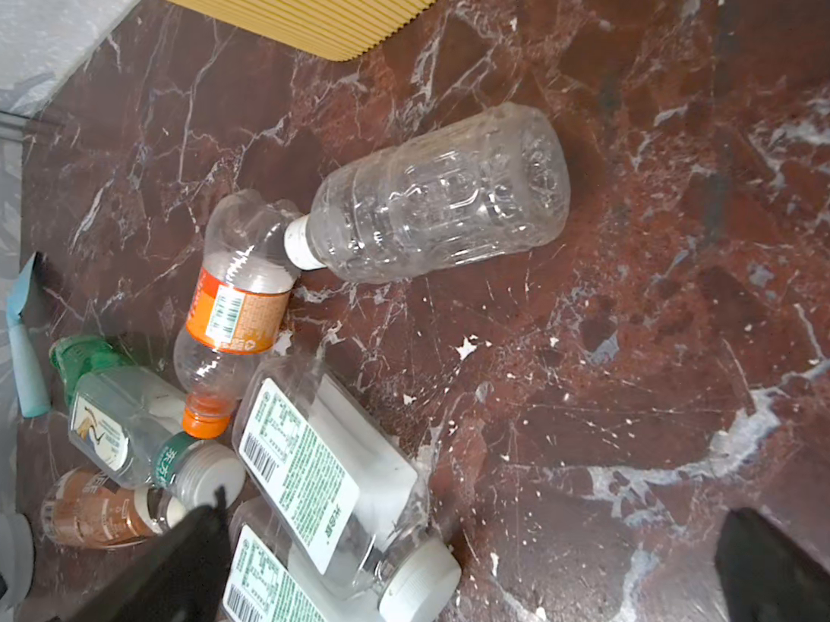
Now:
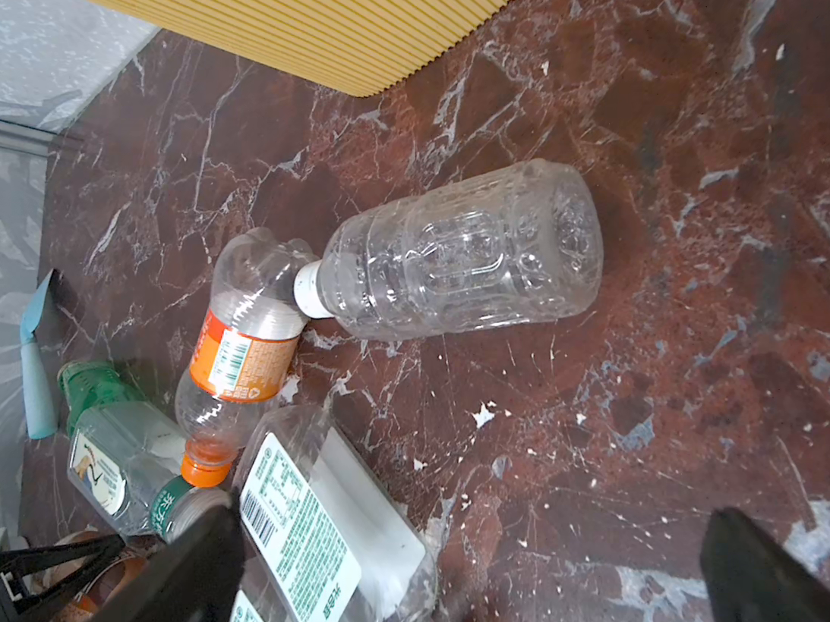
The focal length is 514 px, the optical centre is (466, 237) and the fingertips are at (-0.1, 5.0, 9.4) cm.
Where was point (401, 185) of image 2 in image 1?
[382, 142]
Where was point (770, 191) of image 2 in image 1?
[714, 124]
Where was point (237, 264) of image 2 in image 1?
[228, 223]
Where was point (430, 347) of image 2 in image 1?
[415, 291]
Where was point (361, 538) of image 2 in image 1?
[357, 465]
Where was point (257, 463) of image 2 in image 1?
[257, 407]
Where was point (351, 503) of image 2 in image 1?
[347, 435]
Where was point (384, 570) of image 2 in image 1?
[380, 494]
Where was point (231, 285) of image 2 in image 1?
[224, 243]
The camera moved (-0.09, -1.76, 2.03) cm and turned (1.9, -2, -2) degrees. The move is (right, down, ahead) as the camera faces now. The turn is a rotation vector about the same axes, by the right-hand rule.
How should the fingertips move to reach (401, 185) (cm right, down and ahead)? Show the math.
In image 1: (382, 142)
Lens distortion: small, but non-square pixels can throw off triangulation
Depth ≈ 30.8 cm
Right of the camera ≈ -3.9 cm
Down from the camera ≈ -2.9 cm
Offset = (right, down, depth) - fingertips = (-3.9, -2.9, 30.8) - (-0.1, 5.0, 9.4) = (-3.8, -7.9, 21.4) cm
Would the fingertips close on that exact spot? no
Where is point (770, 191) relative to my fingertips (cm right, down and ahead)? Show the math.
In image 1: (714, 124)
Lens distortion: small, but non-square pixels can throw off triangulation
Depth ≈ 19.3 cm
Right of the camera ≈ 11.5 cm
Down from the camera ≈ -1.6 cm
Offset = (right, down, depth) - fingertips = (11.5, -1.6, 19.3) - (-0.1, 5.0, 9.4) = (11.6, -6.6, 9.9) cm
Would the fingertips close on that exact spot? no
